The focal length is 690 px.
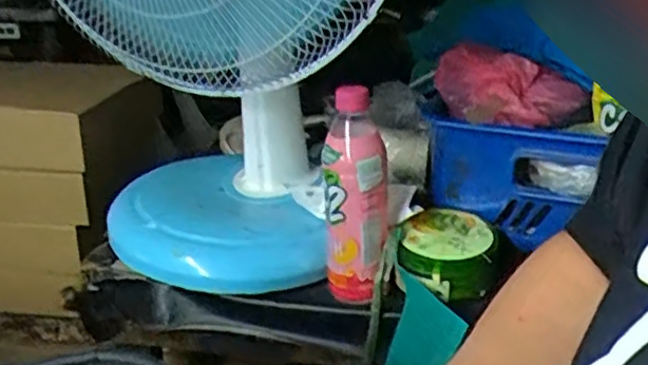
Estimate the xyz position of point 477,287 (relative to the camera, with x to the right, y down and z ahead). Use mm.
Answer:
(149, 102, 673)

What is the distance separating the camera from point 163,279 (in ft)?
2.32

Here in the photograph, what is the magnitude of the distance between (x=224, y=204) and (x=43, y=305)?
1.355 feet

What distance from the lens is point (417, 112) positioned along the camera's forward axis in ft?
2.93

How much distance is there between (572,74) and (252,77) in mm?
373

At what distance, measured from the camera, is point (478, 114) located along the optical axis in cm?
71.9

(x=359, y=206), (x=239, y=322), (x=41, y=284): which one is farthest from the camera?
(x=41, y=284)

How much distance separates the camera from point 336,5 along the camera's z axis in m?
0.60

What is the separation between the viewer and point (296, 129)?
786 millimetres

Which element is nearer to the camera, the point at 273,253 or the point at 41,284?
the point at 273,253

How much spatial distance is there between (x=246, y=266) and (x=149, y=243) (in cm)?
10.3

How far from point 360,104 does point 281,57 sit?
88 millimetres

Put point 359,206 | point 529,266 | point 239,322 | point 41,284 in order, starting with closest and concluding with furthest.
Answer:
point 529,266 → point 359,206 → point 239,322 → point 41,284

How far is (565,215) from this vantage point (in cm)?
68.2

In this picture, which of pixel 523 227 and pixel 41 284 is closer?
pixel 523 227

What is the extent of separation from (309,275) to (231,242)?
0.09 metres

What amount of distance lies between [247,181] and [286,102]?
10.7 cm

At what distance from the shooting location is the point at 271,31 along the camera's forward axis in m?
0.57

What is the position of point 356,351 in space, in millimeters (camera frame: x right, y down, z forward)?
(32, 166, 678)

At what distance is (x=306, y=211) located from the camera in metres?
0.76

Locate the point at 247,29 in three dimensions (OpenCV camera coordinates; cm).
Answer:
(-6.4, -12.8, 57.9)

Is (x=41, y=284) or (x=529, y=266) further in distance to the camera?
(x=41, y=284)

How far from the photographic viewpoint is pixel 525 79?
0.73m
